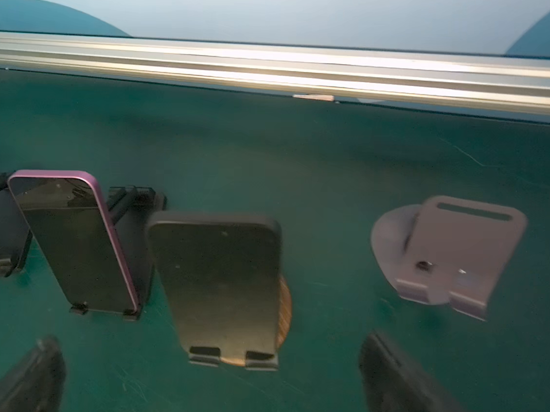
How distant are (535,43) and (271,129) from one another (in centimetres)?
24.7

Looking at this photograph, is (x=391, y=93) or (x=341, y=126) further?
(x=341, y=126)

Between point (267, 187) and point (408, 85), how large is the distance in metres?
0.160

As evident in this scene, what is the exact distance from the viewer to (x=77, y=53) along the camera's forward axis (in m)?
0.339

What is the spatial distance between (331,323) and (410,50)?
0.260 metres

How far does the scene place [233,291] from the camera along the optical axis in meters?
0.209

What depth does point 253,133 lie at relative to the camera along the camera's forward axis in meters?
0.395

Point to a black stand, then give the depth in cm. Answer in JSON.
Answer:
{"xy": [138, 196], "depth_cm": 34.0}

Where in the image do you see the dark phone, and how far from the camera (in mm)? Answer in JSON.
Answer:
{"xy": [215, 280], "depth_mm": 200}

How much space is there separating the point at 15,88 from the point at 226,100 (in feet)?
1.154

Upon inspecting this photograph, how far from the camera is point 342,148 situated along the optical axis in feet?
1.265

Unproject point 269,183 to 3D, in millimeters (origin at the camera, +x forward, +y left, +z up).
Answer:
(369, 9, 25)

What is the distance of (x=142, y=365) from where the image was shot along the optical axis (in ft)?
0.979

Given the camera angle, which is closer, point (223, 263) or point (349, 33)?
point (223, 263)

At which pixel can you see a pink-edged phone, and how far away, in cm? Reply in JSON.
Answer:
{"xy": [74, 239], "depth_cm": 24.2}

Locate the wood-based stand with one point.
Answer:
(286, 309)

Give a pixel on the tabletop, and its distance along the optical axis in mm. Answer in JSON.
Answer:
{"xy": [393, 175], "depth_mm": 372}

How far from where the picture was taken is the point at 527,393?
30.1cm

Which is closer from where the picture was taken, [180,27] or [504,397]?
[504,397]

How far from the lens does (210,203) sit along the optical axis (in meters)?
0.360

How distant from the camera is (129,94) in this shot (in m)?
0.423

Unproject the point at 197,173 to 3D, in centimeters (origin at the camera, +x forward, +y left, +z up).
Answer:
(37.4, 9.2, 3.6)
